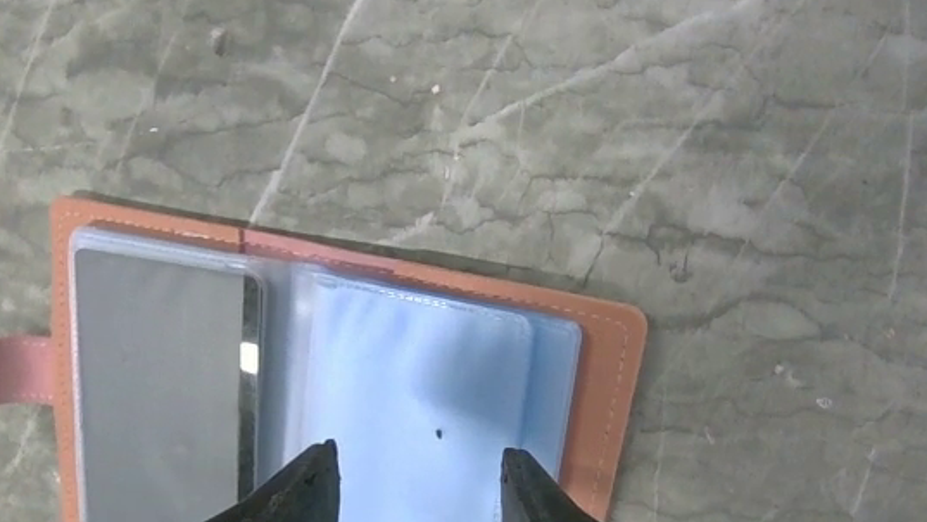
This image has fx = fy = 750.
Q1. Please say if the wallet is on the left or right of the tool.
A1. Left, no doubt.

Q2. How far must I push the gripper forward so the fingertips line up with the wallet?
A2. Around 0.045 metres to go.

